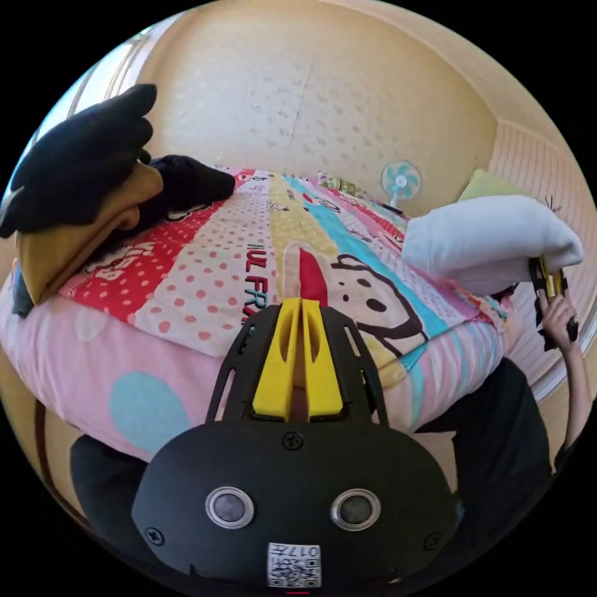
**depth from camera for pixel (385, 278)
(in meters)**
0.263 m.

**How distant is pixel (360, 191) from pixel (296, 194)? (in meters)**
I get 1.072 m.

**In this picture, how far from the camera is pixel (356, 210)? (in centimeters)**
Pixel (356, 210) sits about 77.2 cm away.

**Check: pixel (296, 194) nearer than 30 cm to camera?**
No

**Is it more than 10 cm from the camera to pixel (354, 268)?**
Yes

